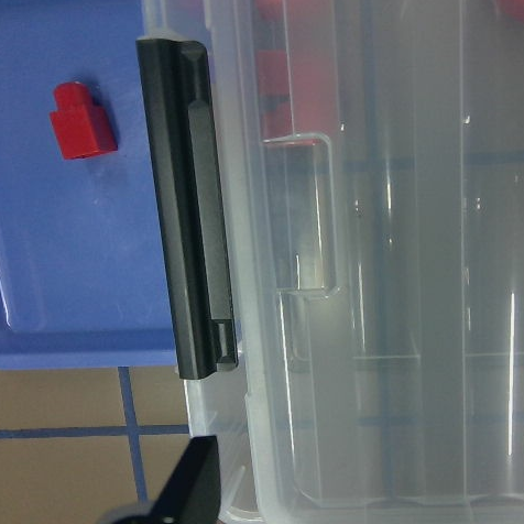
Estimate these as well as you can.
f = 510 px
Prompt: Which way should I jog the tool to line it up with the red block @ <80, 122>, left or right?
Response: Left.

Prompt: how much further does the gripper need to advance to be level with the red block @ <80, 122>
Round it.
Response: 26 centimetres.

